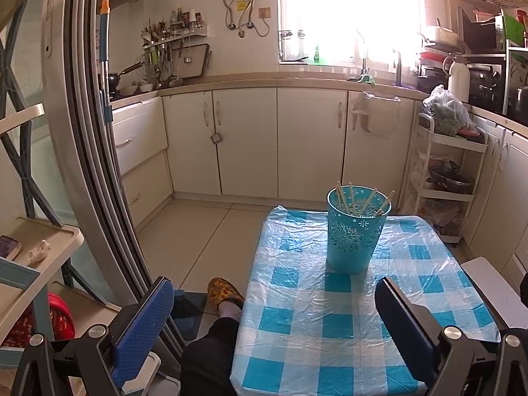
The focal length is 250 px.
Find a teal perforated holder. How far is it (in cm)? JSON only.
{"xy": [355, 231], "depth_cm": 45.4}
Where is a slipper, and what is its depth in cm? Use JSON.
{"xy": [226, 290], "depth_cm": 92.4}
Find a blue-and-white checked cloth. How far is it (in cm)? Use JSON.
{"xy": [335, 330], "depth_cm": 40.0}
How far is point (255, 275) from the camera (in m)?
0.53
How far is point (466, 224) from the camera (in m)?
1.10
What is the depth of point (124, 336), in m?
0.07
